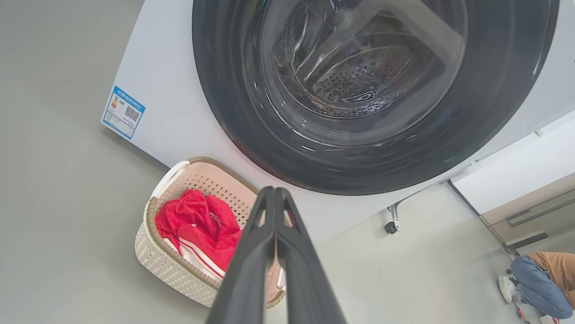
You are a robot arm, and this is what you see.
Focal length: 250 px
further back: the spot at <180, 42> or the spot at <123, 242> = The spot at <123, 242>.
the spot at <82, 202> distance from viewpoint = 397 millimetres.
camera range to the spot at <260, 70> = 386 millimetres.
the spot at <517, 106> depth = 317 millimetres.
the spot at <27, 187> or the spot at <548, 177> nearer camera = The spot at <27, 187>.
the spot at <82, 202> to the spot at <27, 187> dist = 79 millimetres.
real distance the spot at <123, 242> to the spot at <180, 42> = 336 millimetres.
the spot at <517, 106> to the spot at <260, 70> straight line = 339 millimetres.
